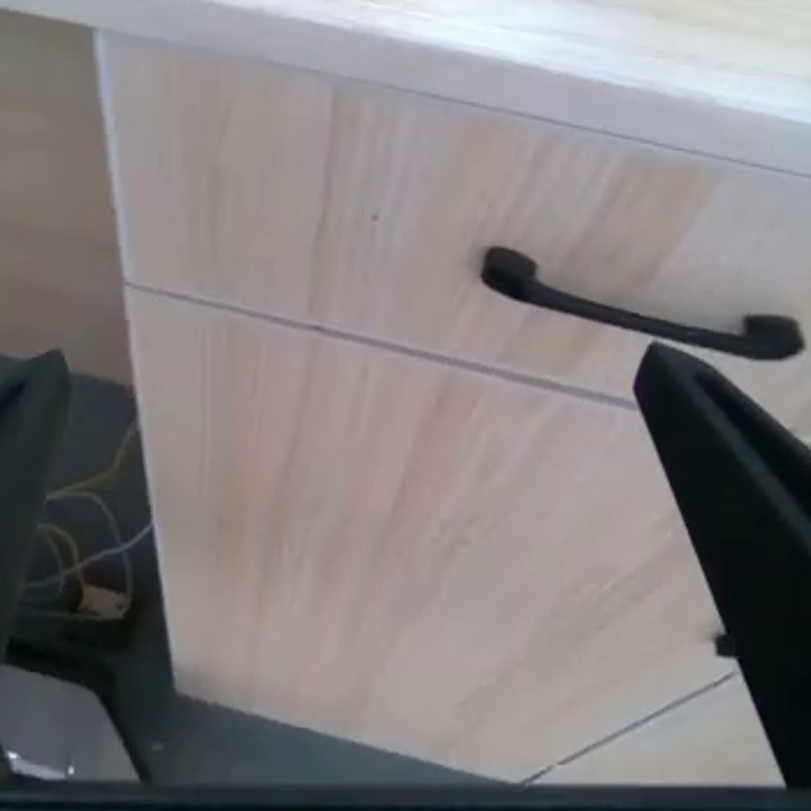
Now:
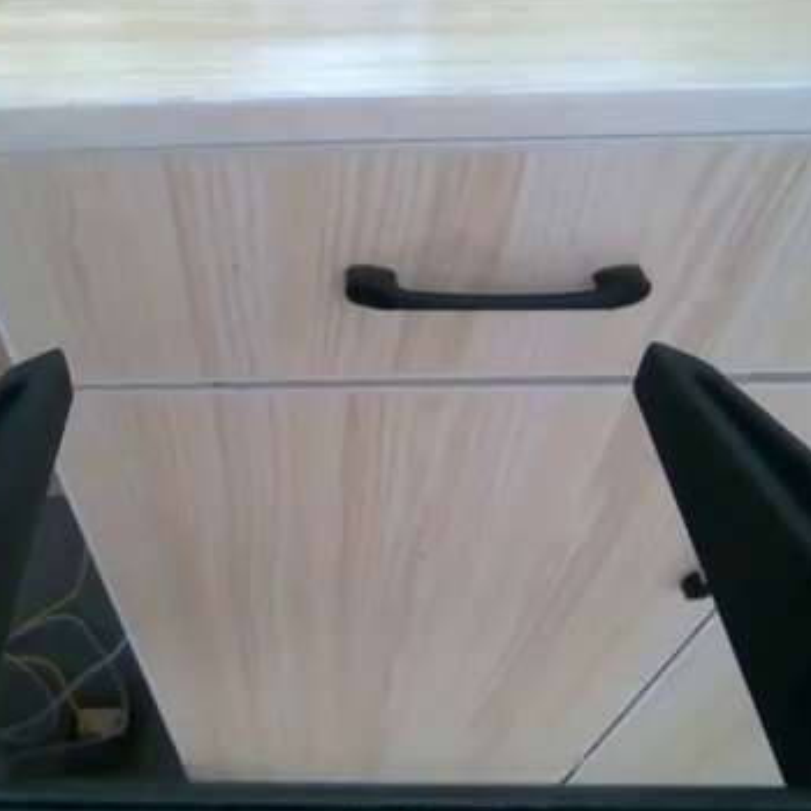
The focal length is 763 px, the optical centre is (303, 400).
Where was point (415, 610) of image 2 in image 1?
[441, 591]
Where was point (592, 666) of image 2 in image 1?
[596, 688]
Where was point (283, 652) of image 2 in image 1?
[300, 594]
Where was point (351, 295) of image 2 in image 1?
[484, 276]
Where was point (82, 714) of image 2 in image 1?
[87, 590]
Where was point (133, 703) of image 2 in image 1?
[137, 592]
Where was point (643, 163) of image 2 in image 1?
out of view
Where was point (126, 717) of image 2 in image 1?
[128, 603]
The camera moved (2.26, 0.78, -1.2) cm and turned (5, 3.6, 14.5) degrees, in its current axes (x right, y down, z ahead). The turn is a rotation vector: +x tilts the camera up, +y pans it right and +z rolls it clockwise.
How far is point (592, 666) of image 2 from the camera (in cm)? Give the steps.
Same point in image 1: (596, 688)
Lens distortion: small
Corrected for the turn = (596, 688) rotated by (-5, -3.6, -14.5) degrees = (622, 679)
Shift in x = 622 - 592 = 30 px
Pixels from centre = 622 - 303 = 319 px
Depth = (focal length * move right - pixels from centre * move ahead) / shift = (763 * 2.26 - 319 * (-1.2)) / 30 = (1724.38 - (-382.8)) / 30 = 2107.18 / 30 = 70.2 cm
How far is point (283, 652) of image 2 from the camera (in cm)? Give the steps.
Same point in image 1: (300, 594)
Lens distortion: small
Corrected for the turn = (300, 594) rotated by (-5, -3.6, -14.5) degrees = (310, 667)
Shift in x = 310 - 283 = 27 px
Pixels from centre = 310 - 303 = 7 px
Depth = (focal length * move right - pixels from centre * move ahead) / shift = (763 * 2.26 - 7 * (-1.2)) / 27 = (1724.38 - (-8.4)) / 27 = 1732.78 / 27 = 64.2 cm
